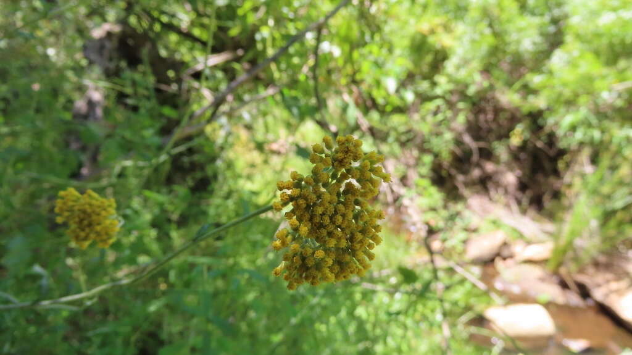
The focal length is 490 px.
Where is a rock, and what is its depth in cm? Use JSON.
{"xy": [532, 284], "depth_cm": 224.1}
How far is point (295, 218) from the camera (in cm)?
56.3
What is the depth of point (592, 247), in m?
2.232
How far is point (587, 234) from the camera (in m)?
2.301
